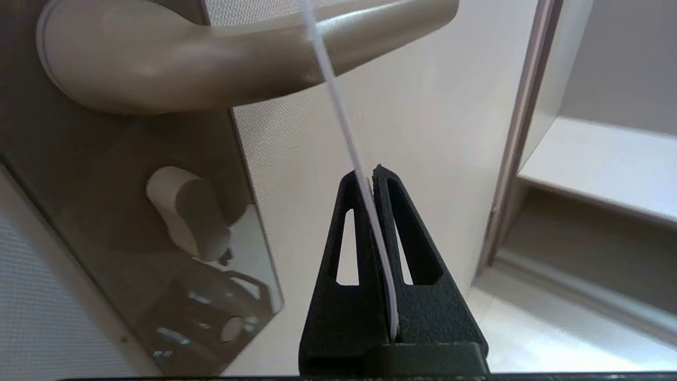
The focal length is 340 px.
Pixel <518, 54> sits 72 cm from the camera.
From the camera, pixel <645, 249> is more distant than pixel <126, 314> by 102 cm.
From the lens, pixel <458, 55> is about 46 cm away.
The front-to-back separation from pixel <56, 159> back to pixel <282, 352> is 18 cm.
Pixel <523, 310> appears at a camera distance of 109 cm.
The segment joining pixel <523, 310> and pixel <458, 55> has a length of 94 cm.
